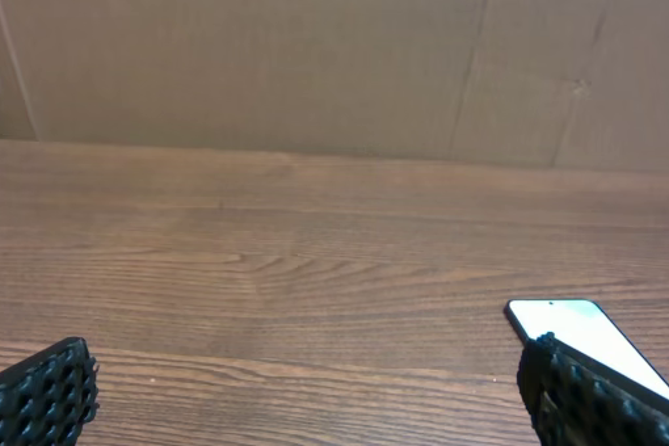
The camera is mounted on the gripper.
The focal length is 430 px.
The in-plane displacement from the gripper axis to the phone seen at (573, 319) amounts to 21.4cm to the right and 14.8cm down.
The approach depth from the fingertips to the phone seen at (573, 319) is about 18.8cm.
